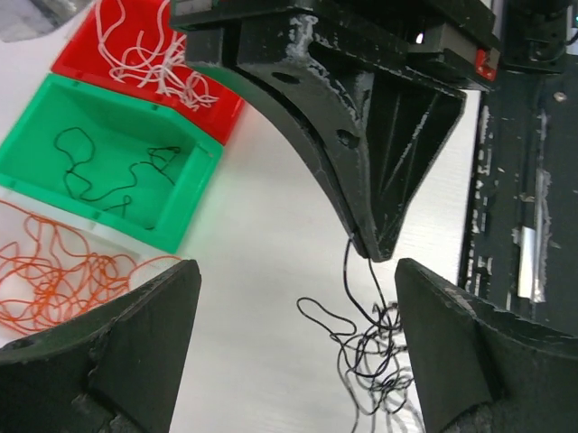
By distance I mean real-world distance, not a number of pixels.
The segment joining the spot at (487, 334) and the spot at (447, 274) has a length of 314 mm.
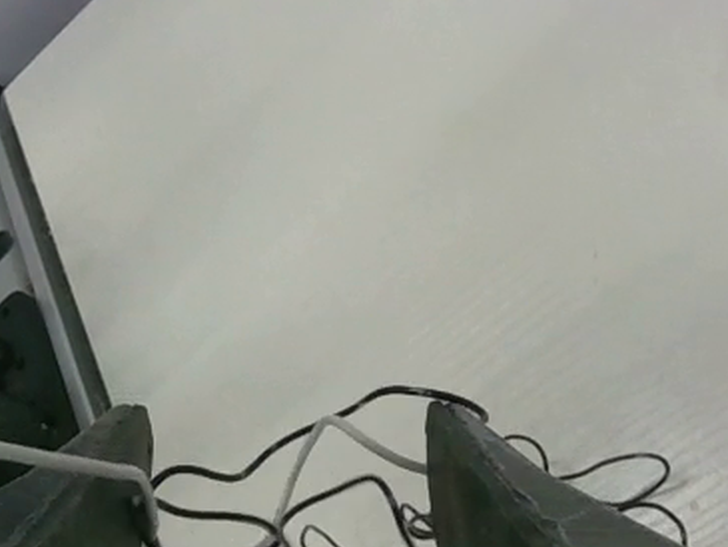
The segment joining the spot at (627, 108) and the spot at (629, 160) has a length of 23 mm.
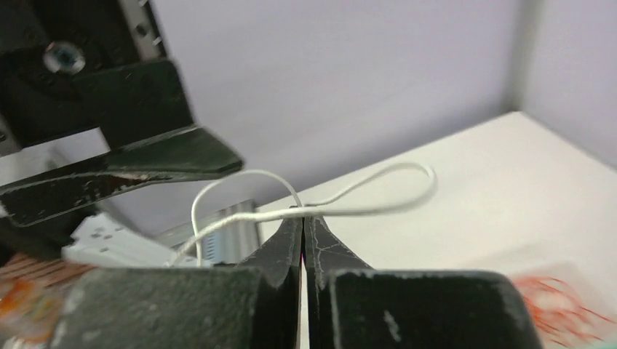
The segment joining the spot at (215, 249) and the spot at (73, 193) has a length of 602 mm.
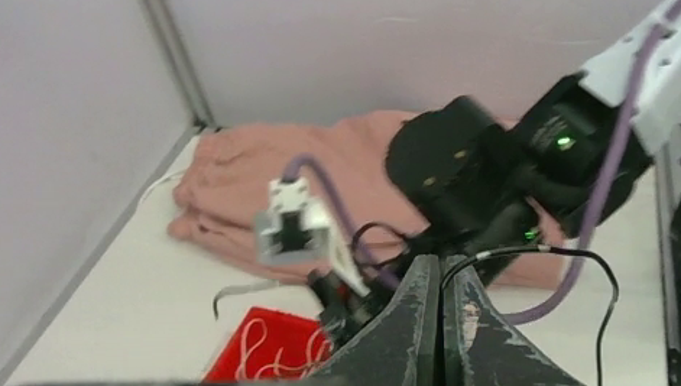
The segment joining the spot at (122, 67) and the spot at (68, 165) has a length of 165 mm.
